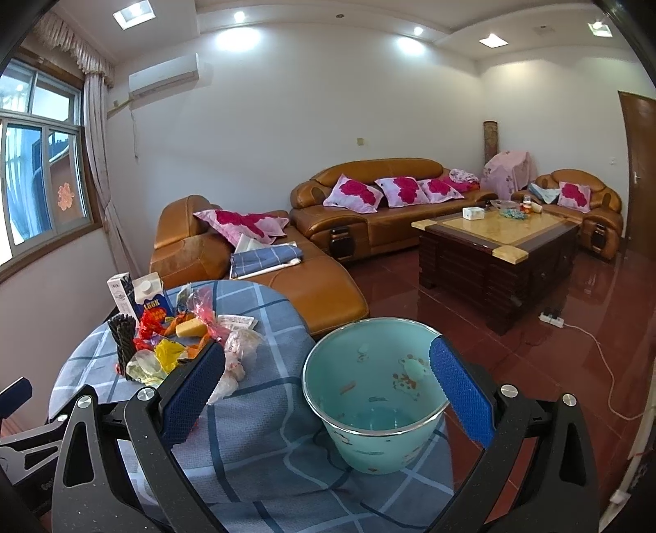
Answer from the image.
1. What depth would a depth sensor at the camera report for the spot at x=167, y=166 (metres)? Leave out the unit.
2.14
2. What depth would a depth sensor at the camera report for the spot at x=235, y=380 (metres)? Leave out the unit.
0.28
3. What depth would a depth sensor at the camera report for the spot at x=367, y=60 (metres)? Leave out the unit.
2.41
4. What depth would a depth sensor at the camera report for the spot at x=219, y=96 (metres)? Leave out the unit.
2.07
